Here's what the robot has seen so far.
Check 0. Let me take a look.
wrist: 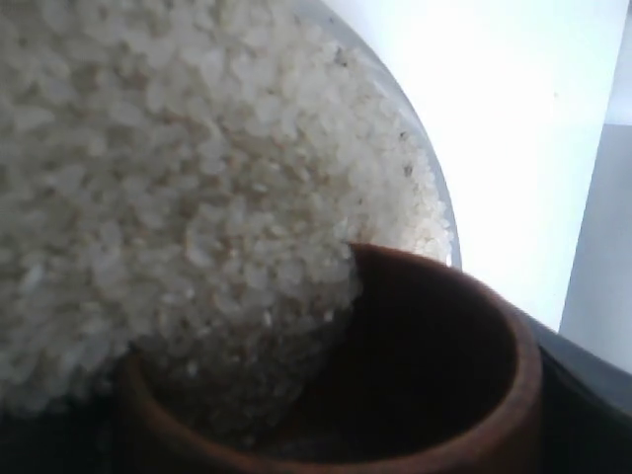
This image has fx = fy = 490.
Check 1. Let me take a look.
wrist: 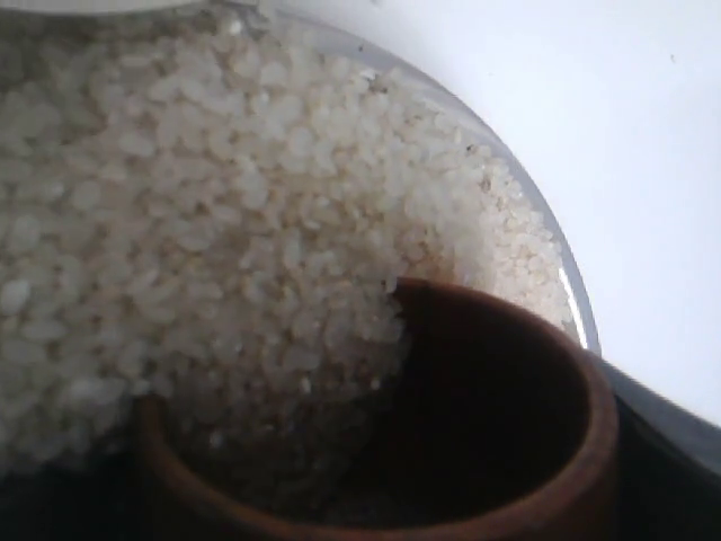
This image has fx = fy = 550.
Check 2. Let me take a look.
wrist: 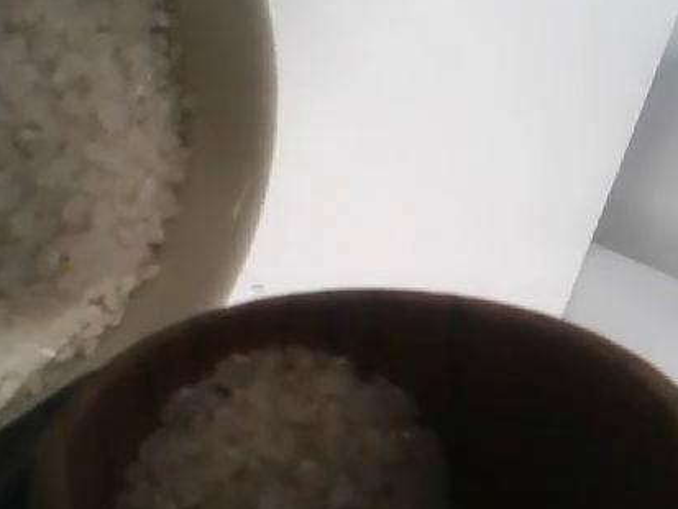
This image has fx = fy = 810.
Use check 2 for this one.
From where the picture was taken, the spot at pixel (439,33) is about 0.283 metres away.
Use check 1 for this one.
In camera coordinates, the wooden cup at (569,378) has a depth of 0.095 metres.
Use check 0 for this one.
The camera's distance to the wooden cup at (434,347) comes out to 0.111 metres.
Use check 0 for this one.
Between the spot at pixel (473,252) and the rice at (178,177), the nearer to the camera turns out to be the rice at (178,177).
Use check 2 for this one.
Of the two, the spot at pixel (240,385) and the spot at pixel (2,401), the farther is the spot at pixel (2,401).
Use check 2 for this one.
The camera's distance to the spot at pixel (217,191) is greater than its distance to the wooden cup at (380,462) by 0.045 metres.
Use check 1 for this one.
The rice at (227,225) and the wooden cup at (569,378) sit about 0.063 metres from each other.
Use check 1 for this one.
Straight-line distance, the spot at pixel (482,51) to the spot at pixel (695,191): 0.166 metres.
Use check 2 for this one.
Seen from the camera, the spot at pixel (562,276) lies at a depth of 0.434 metres.
